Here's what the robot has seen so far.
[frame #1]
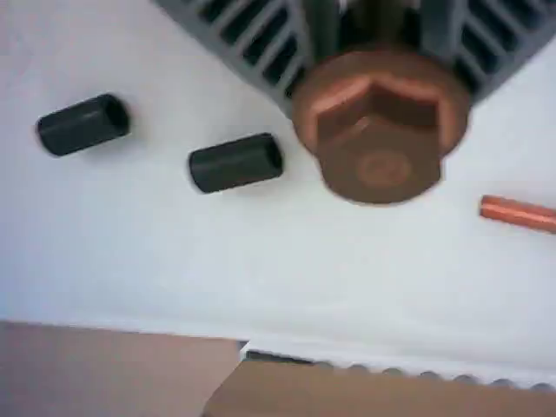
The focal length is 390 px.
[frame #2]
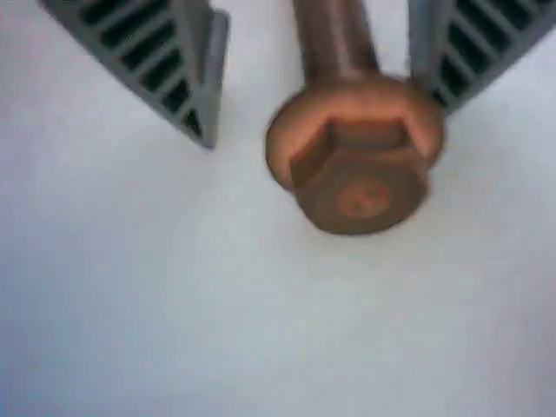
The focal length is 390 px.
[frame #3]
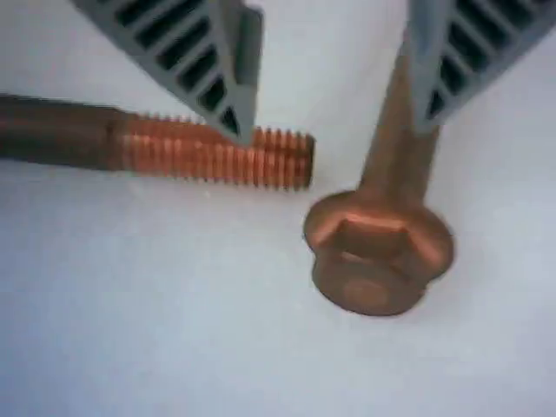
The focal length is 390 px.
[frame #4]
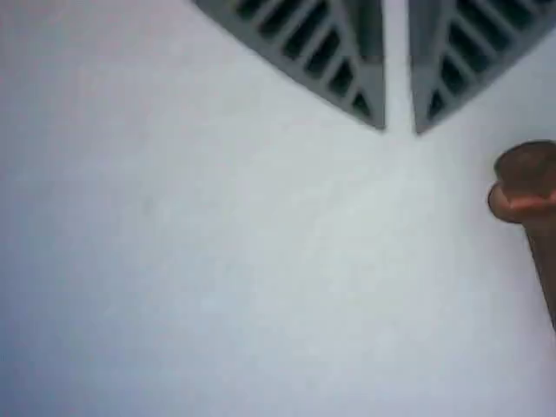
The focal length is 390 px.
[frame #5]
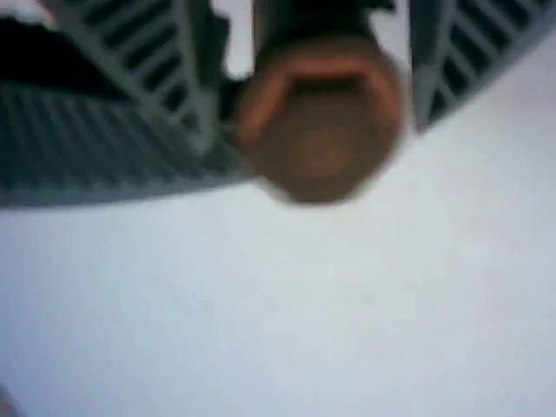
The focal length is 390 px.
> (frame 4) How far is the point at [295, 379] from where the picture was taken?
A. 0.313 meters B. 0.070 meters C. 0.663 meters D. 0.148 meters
D
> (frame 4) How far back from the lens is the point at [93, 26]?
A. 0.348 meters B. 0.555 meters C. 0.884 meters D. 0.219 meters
D
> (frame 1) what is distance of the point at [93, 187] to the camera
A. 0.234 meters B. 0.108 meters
A
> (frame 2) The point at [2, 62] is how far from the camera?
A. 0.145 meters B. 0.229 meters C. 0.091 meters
C
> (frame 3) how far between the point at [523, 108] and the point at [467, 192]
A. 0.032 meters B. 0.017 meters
A
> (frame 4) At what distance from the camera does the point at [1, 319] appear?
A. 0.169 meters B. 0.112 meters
A
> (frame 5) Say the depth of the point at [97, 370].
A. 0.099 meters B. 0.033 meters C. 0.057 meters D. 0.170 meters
D
